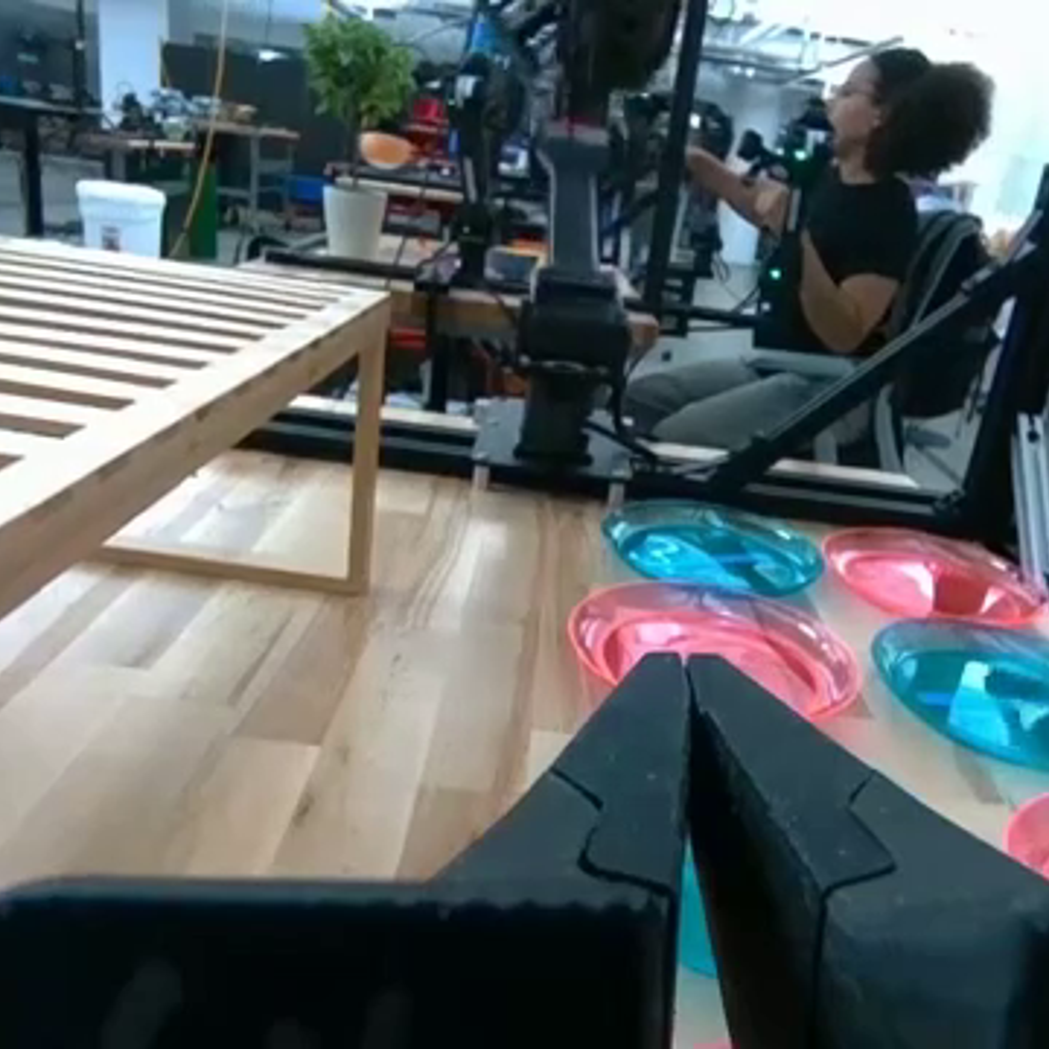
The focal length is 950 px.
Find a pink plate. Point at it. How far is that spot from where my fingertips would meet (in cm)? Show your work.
Where the fingertips would meet: pixel (693, 696), depth: about 11.0 cm
Pink plate: pixel (642, 616), depth: about 56.4 cm
Forward = object depth - fingertip depth = 56.4 - 11.0 = 45.4 cm
Right of the fingertips: about 1.2 cm
Down from the fingertips: about 3.1 cm
Straight-line distance = sqrt(forward^2 + right^2 + down^2) = sqrt(45.4^2 + 1.2^2 + 3.1^2) = 45.5 cm
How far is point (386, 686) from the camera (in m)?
0.46
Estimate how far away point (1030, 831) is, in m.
0.41
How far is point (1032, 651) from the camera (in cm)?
58.2
